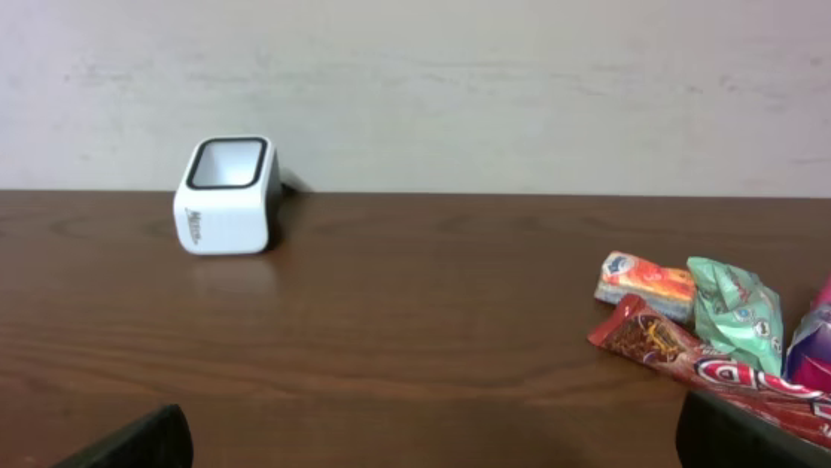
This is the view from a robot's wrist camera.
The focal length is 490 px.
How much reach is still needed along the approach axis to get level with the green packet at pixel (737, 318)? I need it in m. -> 0.221 m
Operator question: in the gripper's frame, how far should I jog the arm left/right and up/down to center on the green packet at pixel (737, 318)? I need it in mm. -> right: 218 mm / down: 102 mm
